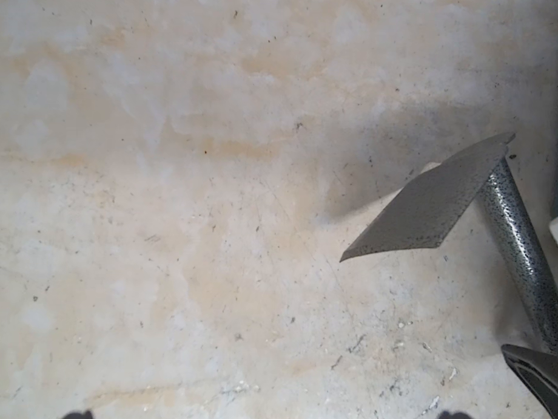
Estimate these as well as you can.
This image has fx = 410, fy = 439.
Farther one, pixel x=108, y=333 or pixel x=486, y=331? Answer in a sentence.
I'd go with pixel x=486, y=331.

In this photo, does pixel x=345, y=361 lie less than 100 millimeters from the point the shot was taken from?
No.

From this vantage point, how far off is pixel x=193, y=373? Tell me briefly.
Estimated at 236 millimeters.

